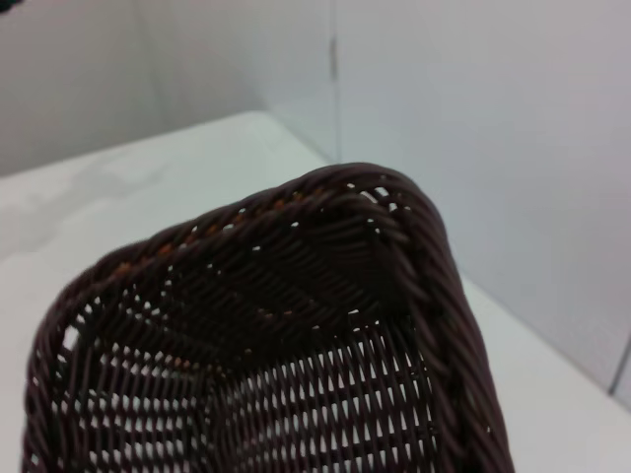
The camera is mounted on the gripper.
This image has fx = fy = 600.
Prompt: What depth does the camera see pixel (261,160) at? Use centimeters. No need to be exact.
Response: 76

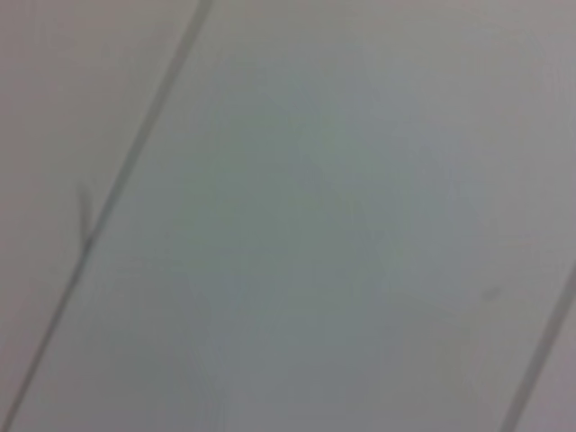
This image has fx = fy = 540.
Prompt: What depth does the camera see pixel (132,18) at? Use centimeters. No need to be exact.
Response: 55

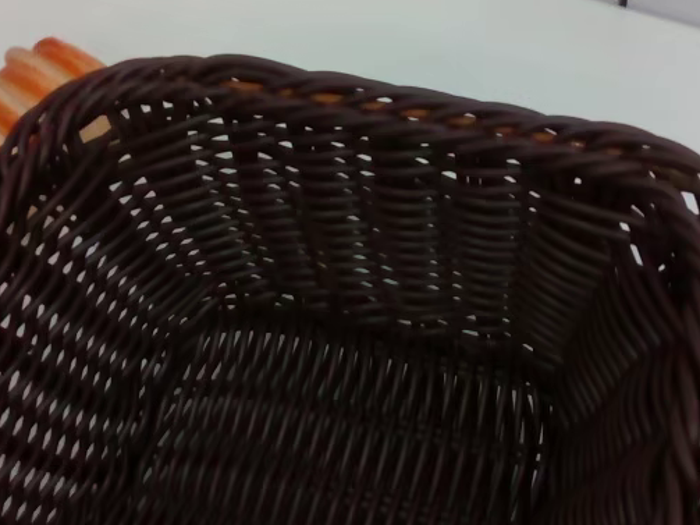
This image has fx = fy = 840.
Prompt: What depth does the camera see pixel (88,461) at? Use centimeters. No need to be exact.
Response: 28

